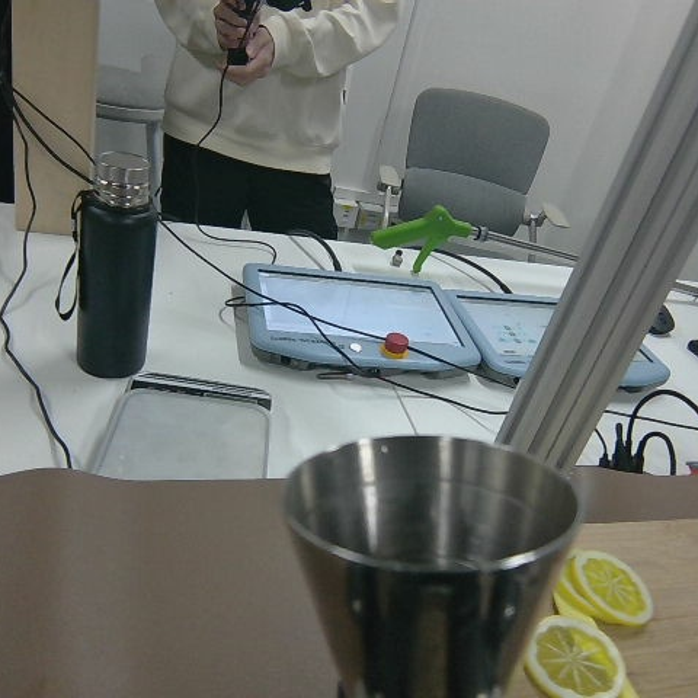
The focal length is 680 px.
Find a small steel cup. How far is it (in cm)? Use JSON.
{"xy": [393, 582], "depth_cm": 18.9}
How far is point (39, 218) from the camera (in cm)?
93.1
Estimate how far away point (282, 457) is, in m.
0.67
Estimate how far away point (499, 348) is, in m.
0.92
